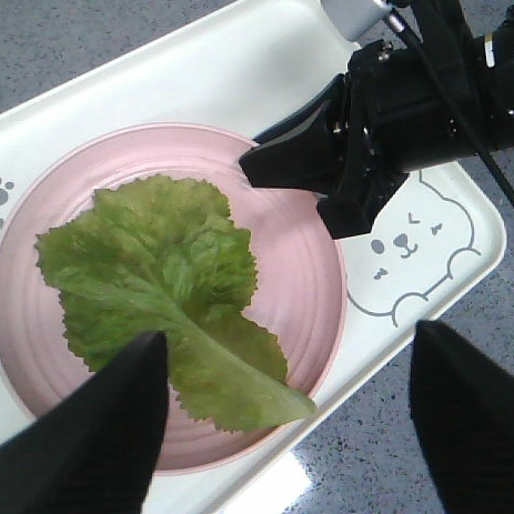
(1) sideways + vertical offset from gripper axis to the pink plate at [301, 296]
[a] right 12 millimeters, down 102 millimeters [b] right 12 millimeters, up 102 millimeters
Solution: a
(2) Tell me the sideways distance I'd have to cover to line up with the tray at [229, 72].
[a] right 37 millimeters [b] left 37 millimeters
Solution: b
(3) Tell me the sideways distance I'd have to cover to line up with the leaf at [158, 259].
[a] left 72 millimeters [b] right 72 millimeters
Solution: a
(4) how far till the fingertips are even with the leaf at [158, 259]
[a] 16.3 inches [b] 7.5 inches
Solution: b
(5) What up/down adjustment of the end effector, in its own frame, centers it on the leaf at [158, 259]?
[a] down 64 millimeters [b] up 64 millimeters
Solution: a
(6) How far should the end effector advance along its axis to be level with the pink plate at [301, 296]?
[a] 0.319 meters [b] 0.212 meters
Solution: b
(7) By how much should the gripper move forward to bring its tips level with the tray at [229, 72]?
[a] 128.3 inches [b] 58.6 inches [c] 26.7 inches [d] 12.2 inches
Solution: d
